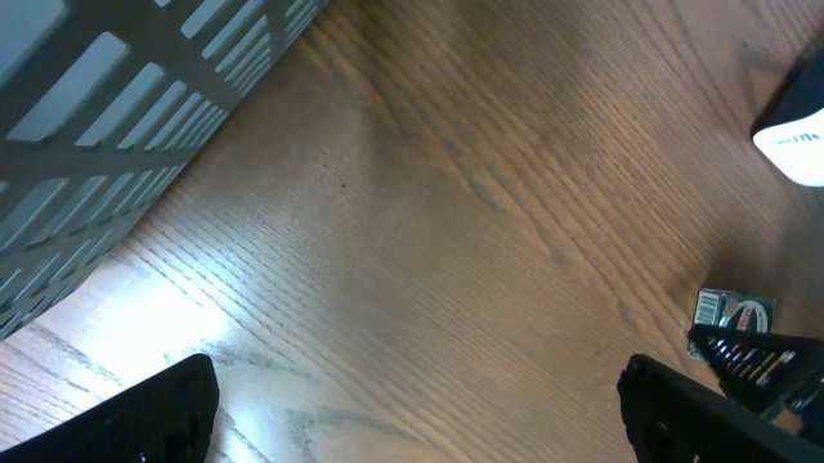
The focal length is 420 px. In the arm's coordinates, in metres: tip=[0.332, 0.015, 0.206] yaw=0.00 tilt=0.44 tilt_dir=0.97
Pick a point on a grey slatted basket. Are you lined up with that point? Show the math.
Grey slatted basket: at (130, 72)
Going straight down, the gripper lands at: (337, 250)
Error right in the picture ≈ -0.068 m
Error up in the picture ≈ 0.074 m
Picture right, in the arm's axes = (cos(yaw), sin(yaw)) = (cos(0.00), sin(0.00)) = (1.000, 0.000)
Picture up, in the arm's axes = (-sin(yaw), cos(yaw)) = (0.000, 1.000)
Move = error right × picture right + error up × picture up = -0.068 × (1.000, 0.000) + 0.074 × (0.000, 1.000) = (-0.068, 0.074) m
New position = tip + move = (0.332, 0.015) + (-0.068, 0.074) = (0.264, 0.089) m
Length of the move = √((-0.068)² + 0.074²) = 0.100 m
Lined up (within 0.02 m)? 0.100 ≥ 0.02, so no
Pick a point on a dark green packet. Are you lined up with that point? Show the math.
Dark green packet: at (728, 309)
Going straight down, the gripper lands at: (337, 250)
Error right in the picture ≈ 0.339 m
Error up in the picture ≈ -0.059 m
Picture right, in the arm's axes = (cos(yaw), sin(yaw)) = (cos(0.00), sin(0.00)) = (1.000, 0.000)
Picture up, in the arm's axes = (-sin(yaw), cos(yaw)) = (0.000, 1.000)
Move = error right × picture right + error up × picture up = 0.339 × (1.000, 0.000) + (-0.059) × (0.000, 1.000) = (0.339, -0.059) m
New position = tip + move = (0.332, 0.015) + (0.339, -0.059) = (0.671, -0.044) m
Length of the move = √(0.339² + (-0.059)²) = 0.344 m
Lined up (within 0.02 m)? 0.344 ≥ 0.02, so no
